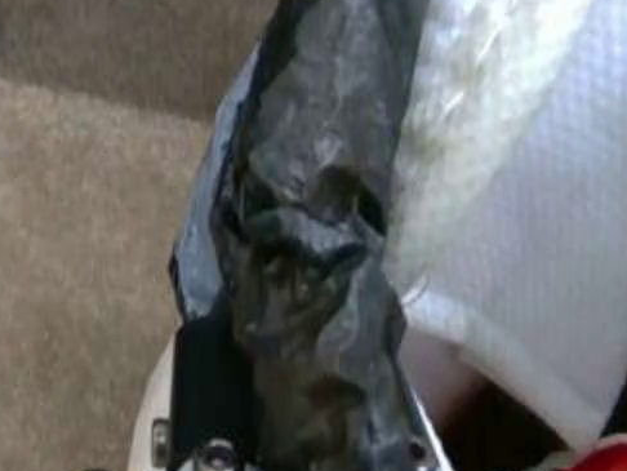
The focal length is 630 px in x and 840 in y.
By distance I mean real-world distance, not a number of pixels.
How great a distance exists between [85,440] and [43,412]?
0.029m

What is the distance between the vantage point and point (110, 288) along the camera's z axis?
15.86 inches

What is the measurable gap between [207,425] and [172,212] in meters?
0.352

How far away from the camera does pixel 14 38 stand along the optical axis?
0.455m

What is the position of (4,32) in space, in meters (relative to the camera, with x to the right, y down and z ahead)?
(-0.232, -0.115, 0.453)

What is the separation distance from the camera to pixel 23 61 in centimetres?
45.0

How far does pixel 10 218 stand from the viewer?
39.8cm

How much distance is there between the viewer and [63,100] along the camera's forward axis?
447 millimetres

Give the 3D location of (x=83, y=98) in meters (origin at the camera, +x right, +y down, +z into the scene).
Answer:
(-0.171, -0.076, 0.453)

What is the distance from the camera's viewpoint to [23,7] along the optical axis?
0.468m

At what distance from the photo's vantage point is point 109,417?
0.369m

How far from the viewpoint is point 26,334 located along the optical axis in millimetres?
371

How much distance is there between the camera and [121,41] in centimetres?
48.5

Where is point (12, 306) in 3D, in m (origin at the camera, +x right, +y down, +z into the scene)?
(-0.191, 0.033, 0.375)
